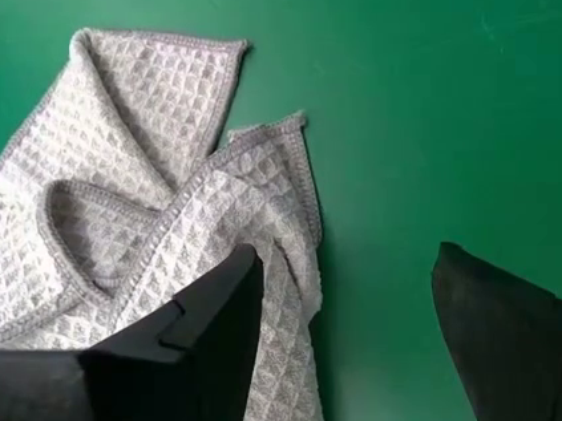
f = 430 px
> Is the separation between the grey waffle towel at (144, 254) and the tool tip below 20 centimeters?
Yes
